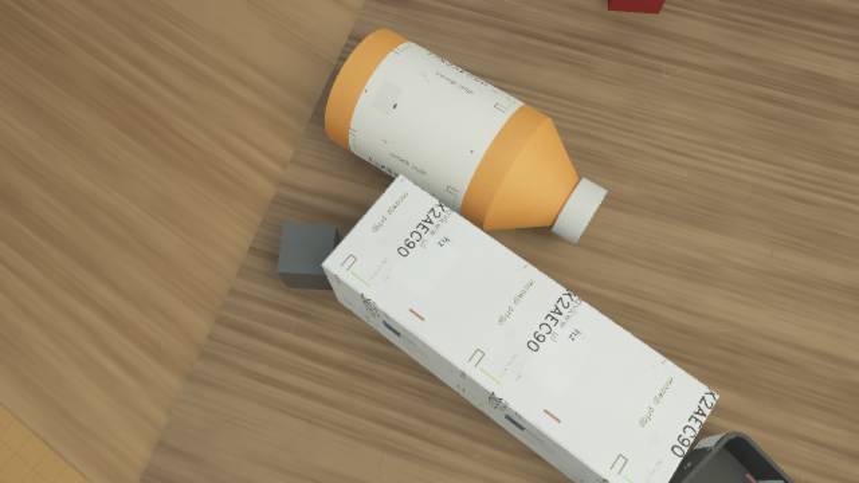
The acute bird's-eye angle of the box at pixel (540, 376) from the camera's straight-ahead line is 52°.
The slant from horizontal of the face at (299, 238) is 0°.
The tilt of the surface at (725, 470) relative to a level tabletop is 0°.
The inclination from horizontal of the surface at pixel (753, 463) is 90°.
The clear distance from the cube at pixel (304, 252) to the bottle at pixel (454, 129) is 4 cm.
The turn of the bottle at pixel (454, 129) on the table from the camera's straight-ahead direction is 56°.
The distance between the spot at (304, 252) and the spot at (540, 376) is 13 cm.
